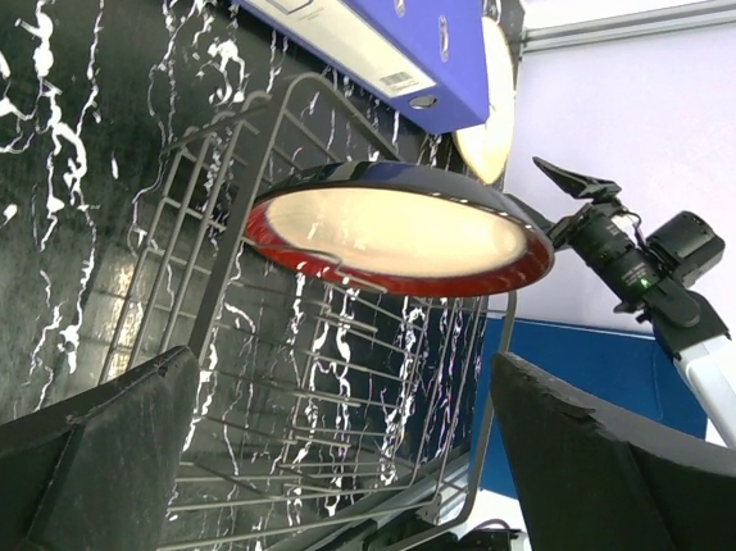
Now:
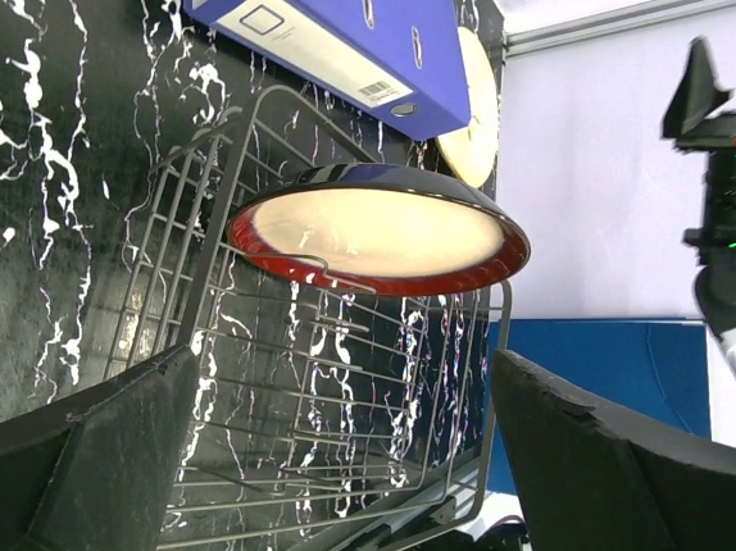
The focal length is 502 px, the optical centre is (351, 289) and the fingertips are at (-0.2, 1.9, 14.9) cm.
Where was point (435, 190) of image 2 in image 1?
[461, 195]
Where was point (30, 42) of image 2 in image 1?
[42, 4]
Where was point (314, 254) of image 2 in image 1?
[328, 250]
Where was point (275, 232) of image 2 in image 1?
[287, 223]
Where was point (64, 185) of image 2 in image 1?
[71, 161]
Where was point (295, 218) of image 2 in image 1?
[311, 211]
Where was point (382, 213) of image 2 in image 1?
[404, 214]
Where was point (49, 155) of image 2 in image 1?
[57, 129]
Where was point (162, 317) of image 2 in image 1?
[172, 308]
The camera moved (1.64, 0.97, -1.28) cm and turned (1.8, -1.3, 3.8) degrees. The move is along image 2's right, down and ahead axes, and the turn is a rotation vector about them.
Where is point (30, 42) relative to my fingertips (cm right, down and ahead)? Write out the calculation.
In image 1: (42, 4)
Lens distortion: small, but the parallax is too slight for a reliable depth
Estimated depth ≈ 26.1 cm
Right of the camera ≈ -17.0 cm
Down from the camera ≈ -13.0 cm
Offset = (right, down, depth) - fingertips = (-17.0, -13.0, 26.1) - (-0.2, 1.9, 14.9) = (-16.8, -14.9, 11.2) cm
Between the fingers? no
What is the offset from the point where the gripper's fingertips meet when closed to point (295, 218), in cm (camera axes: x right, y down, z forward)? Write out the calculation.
In image 1: (311, 211)
Lens distortion: small
Corrected for the turn = (311, 211) rotated by (-1.8, 1.3, -3.8) degrees = (318, 230)
Shift in x = 318 - 295 = 23 px
Pixels from centre = 318 - 351 = -33 px
Depth = (focal length * move right - pixels from centre * move ahead) / shift = (502 * 1.64 - (-33) * (-1.28)) / 23 = (823.28 - 42.24) / 23 = 781.04 / 23 = 34.0 cm
Right of the camera = (x - centre x) * depth / focal length = (295 - 351) * 34.0 / 502 = -3.8 cm
Down from the camera = (y - centre y) * depth / focal length = (218 - 289) * 34.0 / 502 = -4.8 cm
Offset = (right, down, depth) - fingertips = (-3.8, -4.8, 34.0) - (-0.2, 1.9, 14.9) = (-3.6, -6.7, 19.1) cm
Between the fingers? no
